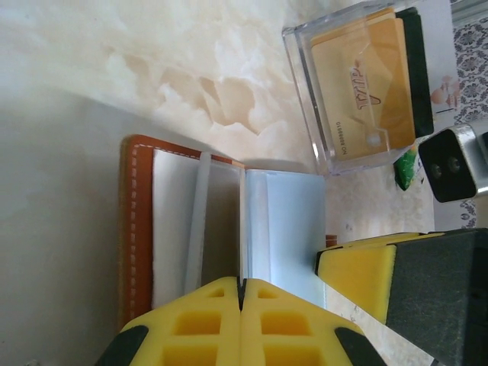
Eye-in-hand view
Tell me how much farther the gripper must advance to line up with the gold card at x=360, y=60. 14.9cm
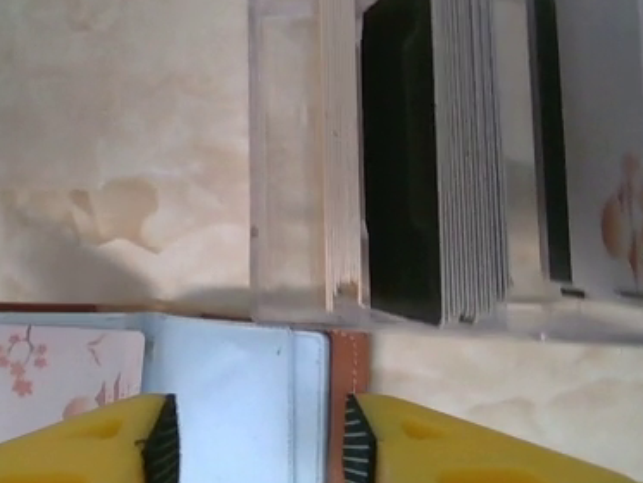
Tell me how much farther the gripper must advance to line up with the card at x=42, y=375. 10.5cm
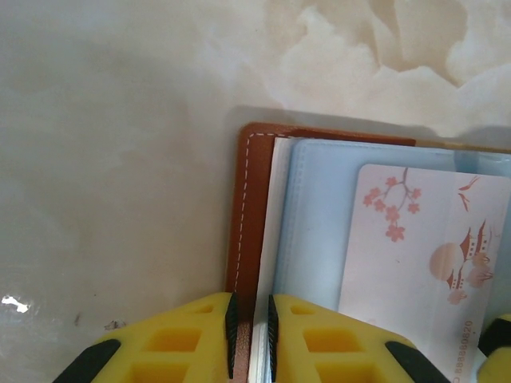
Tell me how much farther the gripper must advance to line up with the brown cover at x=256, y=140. 1.7cm
